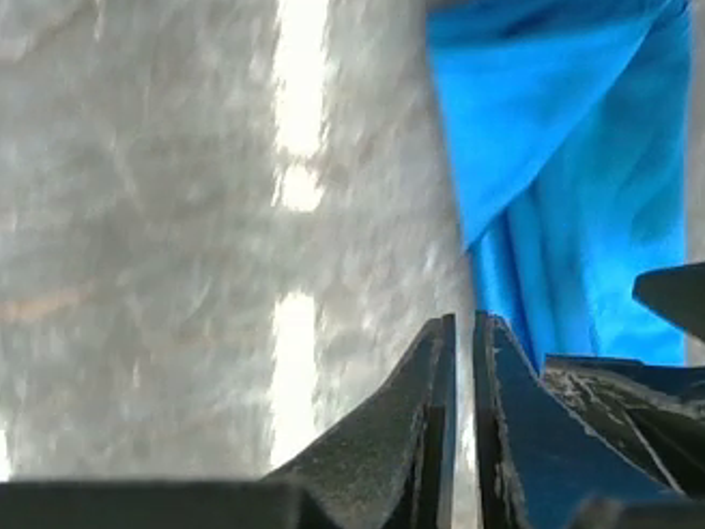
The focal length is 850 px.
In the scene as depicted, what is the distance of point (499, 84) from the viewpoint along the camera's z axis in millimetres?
246

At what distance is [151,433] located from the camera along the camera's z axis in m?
0.303

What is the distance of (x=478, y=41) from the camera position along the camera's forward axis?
0.239 metres

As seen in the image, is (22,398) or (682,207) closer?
(22,398)

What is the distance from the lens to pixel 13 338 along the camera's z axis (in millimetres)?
263

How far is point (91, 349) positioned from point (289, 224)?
72 millimetres

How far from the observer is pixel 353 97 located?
24.8cm

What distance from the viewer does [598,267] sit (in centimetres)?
30.7

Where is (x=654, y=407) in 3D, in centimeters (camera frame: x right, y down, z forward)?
(7.9, 3.7, 21.2)

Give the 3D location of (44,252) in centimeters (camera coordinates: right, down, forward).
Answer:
(-8.5, -0.4, 24.8)

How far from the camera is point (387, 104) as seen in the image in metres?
0.253

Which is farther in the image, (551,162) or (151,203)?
(551,162)

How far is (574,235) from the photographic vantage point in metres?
0.295

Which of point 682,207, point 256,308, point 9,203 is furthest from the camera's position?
point 682,207

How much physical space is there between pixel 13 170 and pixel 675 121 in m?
0.208

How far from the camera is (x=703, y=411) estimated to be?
0.639 ft

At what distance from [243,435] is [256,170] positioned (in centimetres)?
11.1

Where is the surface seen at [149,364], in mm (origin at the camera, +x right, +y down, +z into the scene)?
(-64, 32, 284)

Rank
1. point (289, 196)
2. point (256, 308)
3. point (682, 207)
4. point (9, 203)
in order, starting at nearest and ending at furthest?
point (9, 203) → point (289, 196) → point (256, 308) → point (682, 207)

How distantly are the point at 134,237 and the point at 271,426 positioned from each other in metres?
0.100

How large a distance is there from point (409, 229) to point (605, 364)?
3.16 inches

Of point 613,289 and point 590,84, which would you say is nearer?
point 590,84

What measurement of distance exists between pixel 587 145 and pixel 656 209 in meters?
0.046
